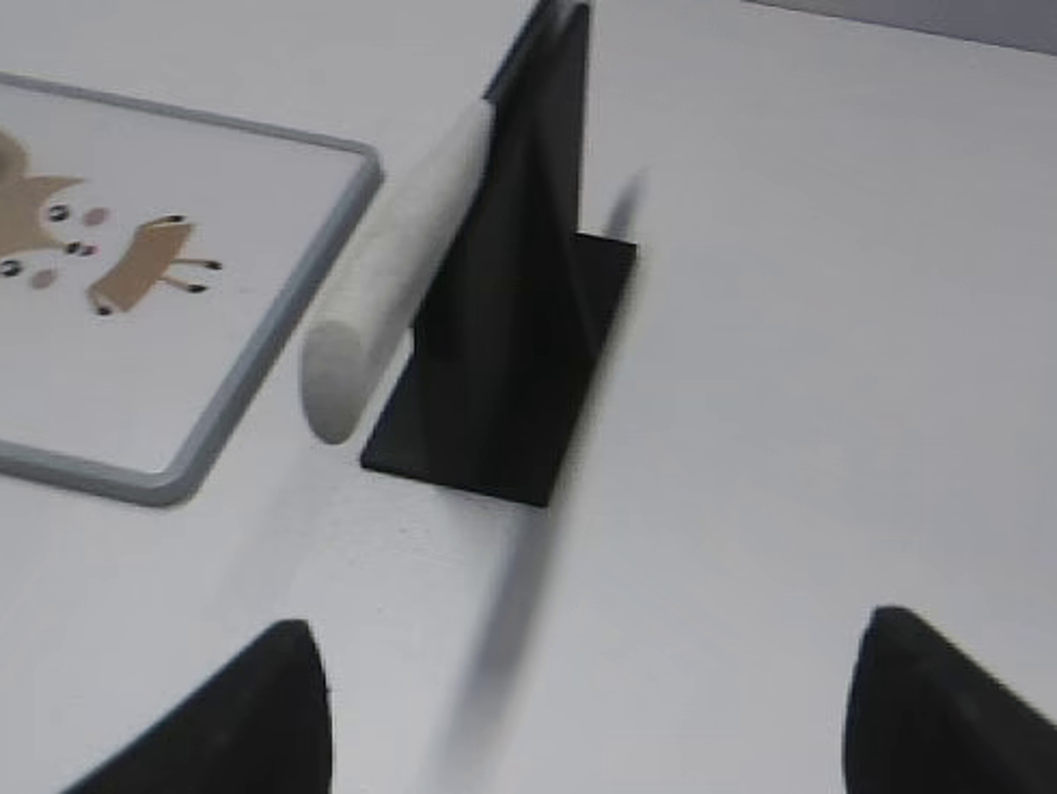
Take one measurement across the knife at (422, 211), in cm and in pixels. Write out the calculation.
True size ~ 2.3 cm
Edges: (386, 192), (458, 230)
Apparent size = sqrt((458 - 386)**2 + (230 - 192)**2) = 81 px
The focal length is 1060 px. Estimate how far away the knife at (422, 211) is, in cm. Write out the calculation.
Distance = focal length * true size / apparent size = 1060 * 2.3 / 81 = 30.1 cm
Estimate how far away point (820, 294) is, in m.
0.492
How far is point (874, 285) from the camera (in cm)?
49.7
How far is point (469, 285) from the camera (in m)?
0.348
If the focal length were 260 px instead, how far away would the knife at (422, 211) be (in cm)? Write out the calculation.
Distance = focal length * true size / apparent size = 260 * 2.3 / 81 = 7.4 cm
